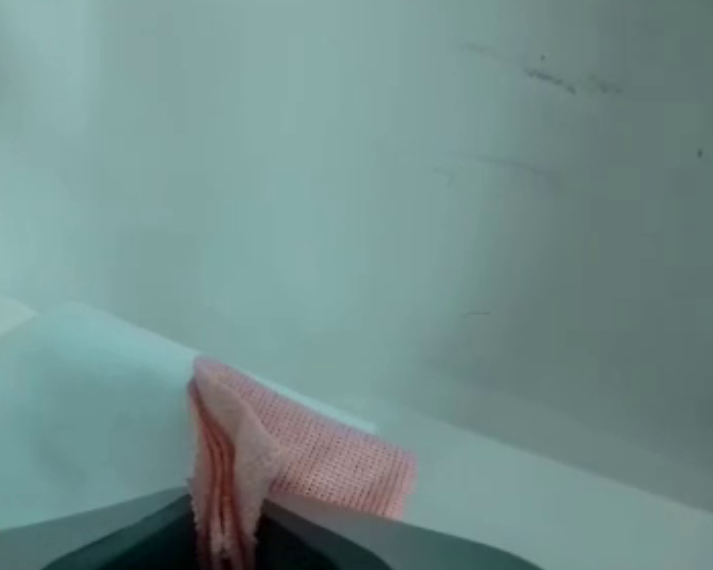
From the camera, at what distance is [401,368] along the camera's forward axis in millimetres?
368

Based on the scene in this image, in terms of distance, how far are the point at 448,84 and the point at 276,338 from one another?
0.33 m

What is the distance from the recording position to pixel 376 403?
38.9 centimetres

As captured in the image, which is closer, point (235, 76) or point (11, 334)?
point (11, 334)

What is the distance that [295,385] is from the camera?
0.40 metres

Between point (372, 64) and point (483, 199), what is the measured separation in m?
0.16

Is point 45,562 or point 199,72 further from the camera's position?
point 199,72

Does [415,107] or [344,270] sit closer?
[415,107]

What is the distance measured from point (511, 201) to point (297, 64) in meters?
0.24

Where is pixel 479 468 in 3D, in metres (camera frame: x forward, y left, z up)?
(0.395, -0.182, -0.238)

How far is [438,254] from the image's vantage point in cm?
32.2

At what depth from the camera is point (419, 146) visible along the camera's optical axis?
29.4 centimetres

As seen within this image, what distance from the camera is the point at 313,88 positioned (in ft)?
0.94

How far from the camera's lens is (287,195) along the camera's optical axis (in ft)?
1.07

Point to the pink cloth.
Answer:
(291, 458)

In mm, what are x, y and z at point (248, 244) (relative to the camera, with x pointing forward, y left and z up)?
(350, 124, 51)

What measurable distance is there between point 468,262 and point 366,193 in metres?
0.12

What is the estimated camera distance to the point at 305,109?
294 mm
